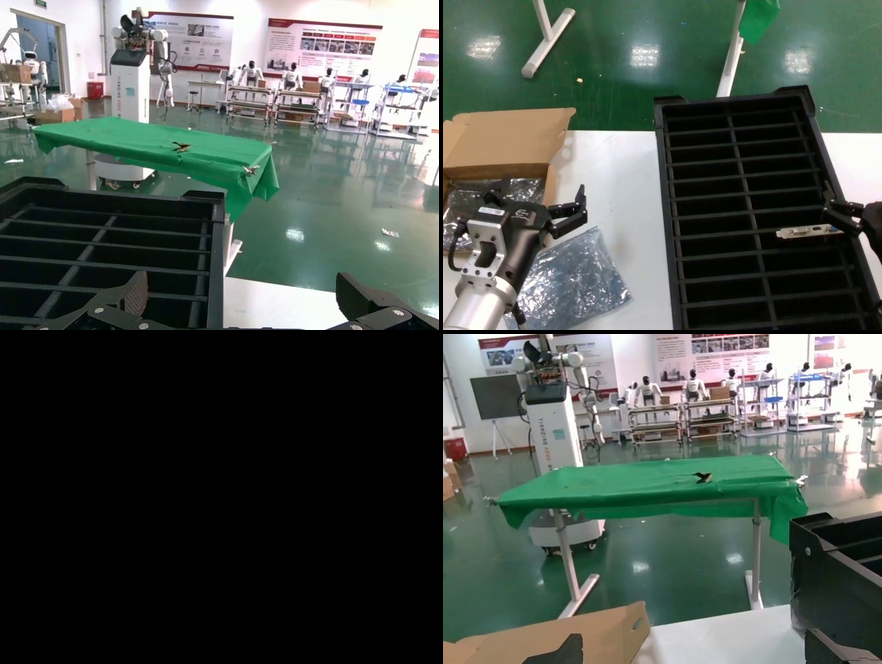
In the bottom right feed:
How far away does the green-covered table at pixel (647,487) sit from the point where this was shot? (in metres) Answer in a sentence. The estimated depth of the green-covered table at pixel (647,487) from the camera is 1.24 m.
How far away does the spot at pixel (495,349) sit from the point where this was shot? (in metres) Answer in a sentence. The estimated depth of the spot at pixel (495,349) from the camera is 5.62 m.
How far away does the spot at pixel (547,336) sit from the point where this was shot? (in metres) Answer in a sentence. The estimated depth of the spot at pixel (547,336) from the camera is 2.43 m.
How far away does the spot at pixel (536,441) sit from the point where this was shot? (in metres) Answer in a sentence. The estimated depth of the spot at pixel (536,441) from the camera is 2.35 m.
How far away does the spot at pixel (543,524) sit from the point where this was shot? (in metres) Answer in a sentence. The estimated depth of the spot at pixel (543,524) from the camera is 2.34 m.
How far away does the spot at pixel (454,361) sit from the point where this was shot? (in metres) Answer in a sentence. The estimated depth of the spot at pixel (454,361) from the camera is 5.59 m.
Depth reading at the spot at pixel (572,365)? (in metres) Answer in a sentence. From the lens, the spot at pixel (572,365) is about 2.50 m away.
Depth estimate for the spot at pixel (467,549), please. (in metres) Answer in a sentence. The distance between the lens and the spot at pixel (467,549) is 2.70 m.
